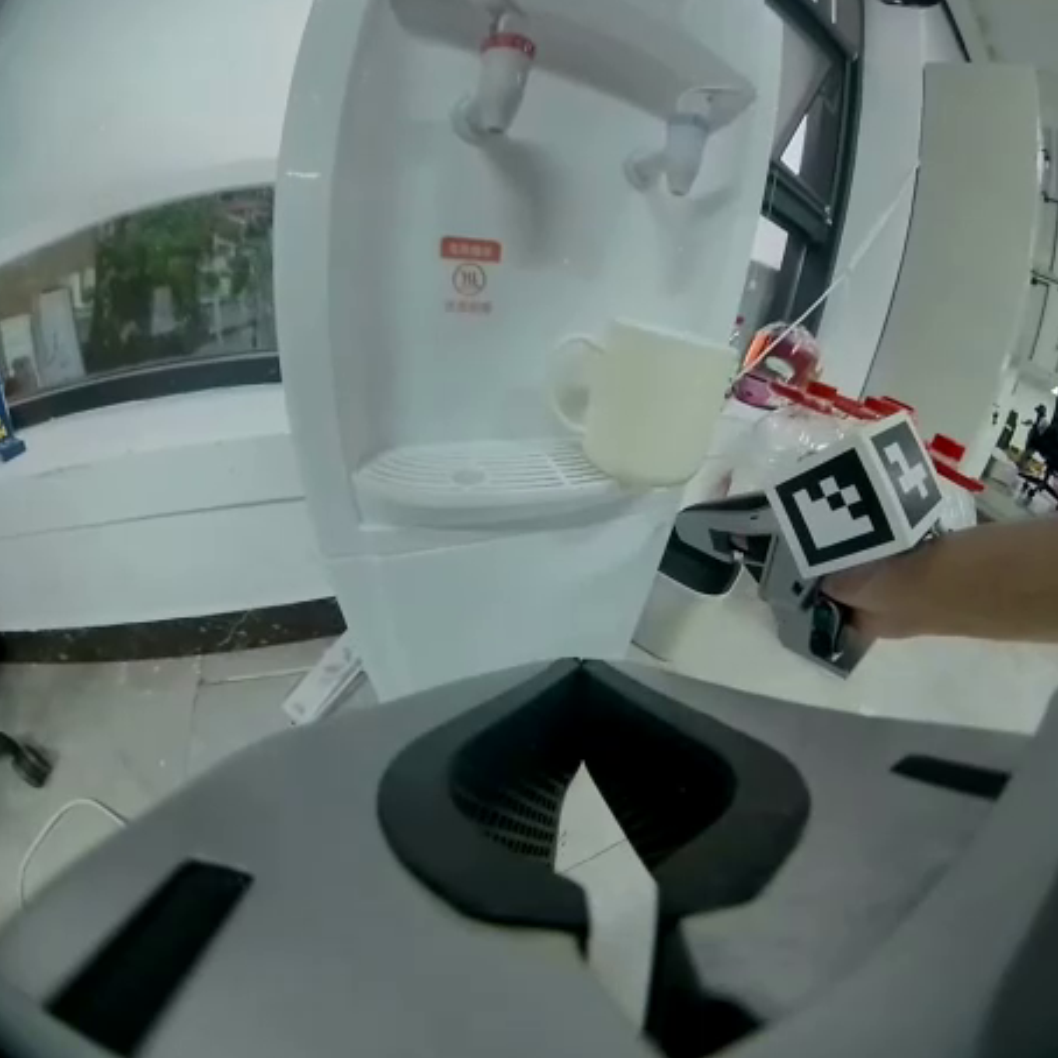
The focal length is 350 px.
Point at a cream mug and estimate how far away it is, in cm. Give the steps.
Location: (649, 395)
Opposite edges: (634, 485), (666, 332)
Apparent size = sqrt((666 - 634)^2 + (485 - 332)^2) = 156 px
True size ≈ 9.0 cm
Depth = focal length * true size / apparent size = 350 * 9.0 / 156 = 20.2 cm
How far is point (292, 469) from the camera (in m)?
0.395
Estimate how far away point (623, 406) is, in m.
0.197
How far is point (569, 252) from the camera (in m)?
0.196
